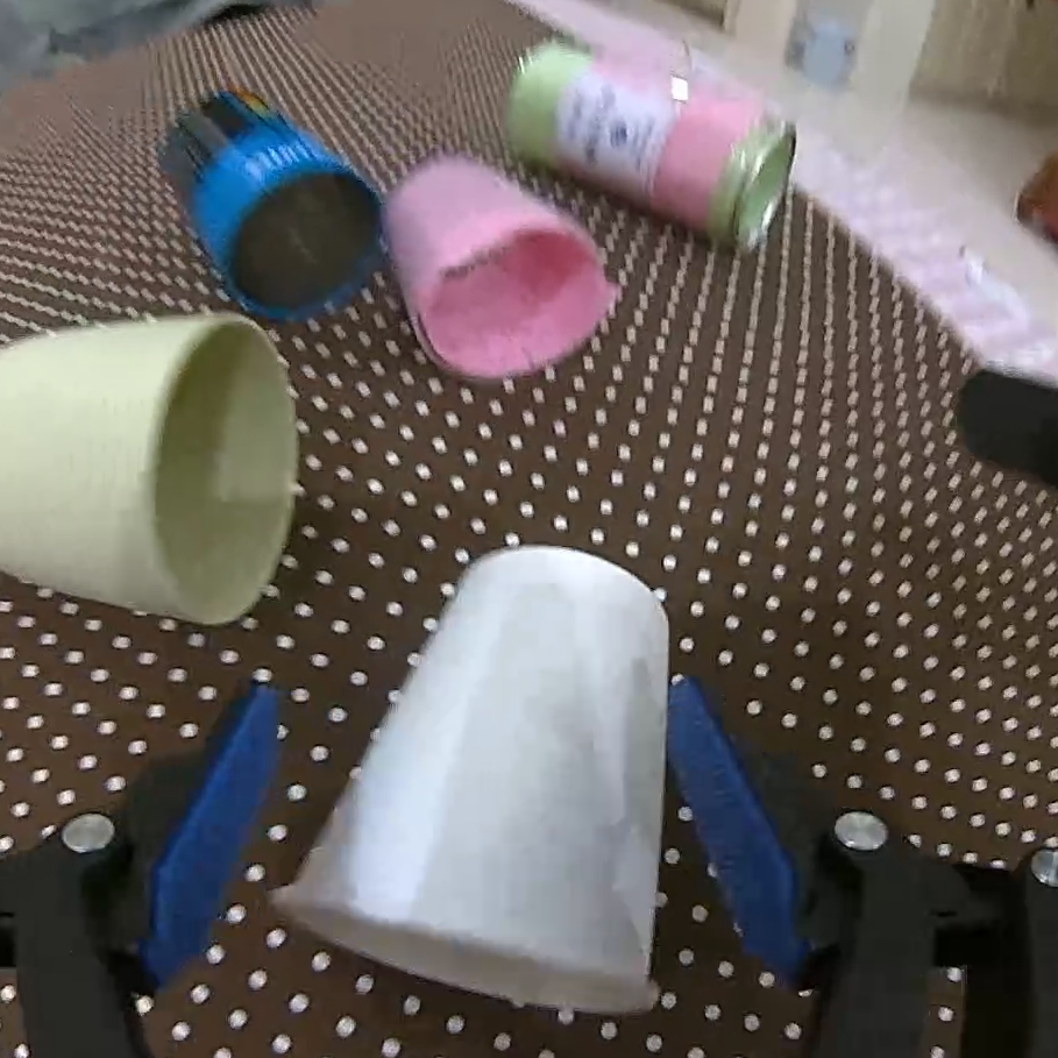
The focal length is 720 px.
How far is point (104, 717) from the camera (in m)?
0.176
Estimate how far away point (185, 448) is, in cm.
20.5
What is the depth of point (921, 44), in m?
2.343
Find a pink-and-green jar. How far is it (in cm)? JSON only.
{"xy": [648, 141], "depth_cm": 28.0}
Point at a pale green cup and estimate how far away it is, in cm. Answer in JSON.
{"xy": [114, 473], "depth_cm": 13.7}
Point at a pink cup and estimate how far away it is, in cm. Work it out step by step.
Location: (497, 275)
Endpoints: (407, 309), (570, 219)
Apparent size = sqrt((570 - 407)^2 + (309 - 219)^2) = 186 px
Real size ≈ 6.1 cm
Distance = focal length * real size / apparent size = 720 * 6.1 / 186 = 23.6 cm
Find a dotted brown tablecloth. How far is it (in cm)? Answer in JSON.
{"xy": [753, 449], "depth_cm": 23.6}
